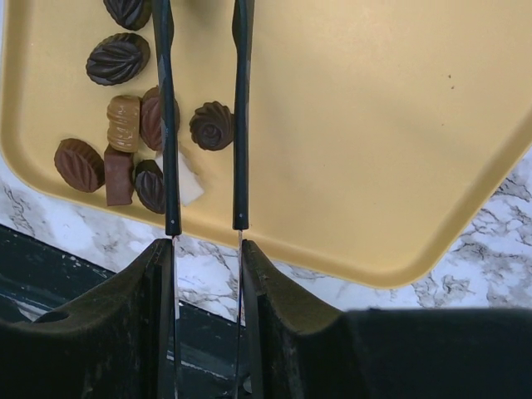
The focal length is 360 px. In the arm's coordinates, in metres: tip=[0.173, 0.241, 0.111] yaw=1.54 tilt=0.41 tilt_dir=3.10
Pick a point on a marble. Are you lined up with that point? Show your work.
Marble: at (503, 268)
Where the gripper would land: (211, 164)
Gap right in the image ≈ 0.229 m
Gap up in the image ≈ -0.092 m
Image right, in the arm's axes = (cos(yaw), sin(yaw)) = (cos(1.54), sin(1.54)) = (0.031, 1.000)
Image up, in the arm's axes = (-sin(yaw), cos(yaw)) = (-1.000, 0.031)
Move = gap right × image right + gap up × image up = 0.229 × (0.031, 1.000) + (-0.092) × (-1.000, 0.031) = (0.099, 0.226) m
Goal = tip + move = (0.173, 0.241) + (0.099, 0.226) = (0.272, 0.467) m
Distance to move = √(0.099² + 0.226²) = 0.247 m
Lined up (within 0.02 m)? 0.247 ≥ 0.02, so no
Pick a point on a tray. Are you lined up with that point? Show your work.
Tray: at (410, 91)
Where the gripper would land: (211, 164)
Gap right in the image ≈ 0.119 m
Gap up in the image ≈ 0.047 m
Image right, in the arm's axes = (cos(yaw), sin(yaw)) = (cos(1.54), sin(1.54)) = (0.031, 1.000)
Image up, in the arm's axes = (-sin(yaw), cos(yaw)) = (-1.000, 0.031)
Move = gap right × image right + gap up × image up = 0.119 × (0.031, 1.000) + 0.047 × (-1.000, 0.031) = (-0.043, 0.120) m
Goal = tip + move = (0.173, 0.241) + (-0.043, 0.120) = (0.130, 0.361) m
Distance to move = √((-0.043)² + 0.120²) = 0.127 m
Lined up (within 0.02 m)? 0.127 ≥ 0.02, so no
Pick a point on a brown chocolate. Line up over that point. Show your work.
Brown chocolate: at (118, 160)
Where the gripper would land: (211, 164)
Gap right in the image ≈ -0.054 m
Gap up in the image ≈ 0.011 m
Image right, in the arm's axes = (cos(yaw), sin(yaw)) = (cos(1.54), sin(1.54)) = (0.031, 1.000)
Image up, in the arm's axes = (-sin(yaw), cos(yaw)) = (-1.000, 0.031)
Move = gap right × image right + gap up × image up = -0.054 × (0.031, 1.000) + 0.011 × (-1.000, 0.031) = (-0.013, -0.054) m
Goal = tip + move = (0.173, 0.241) + (-0.013, -0.054) = (0.160, 0.187) m
Distance to move = √((-0.013)² + (-0.054)²) = 0.056 m
Lined up already (within 0.02 m)? 0.056 ≥ 0.02, so no
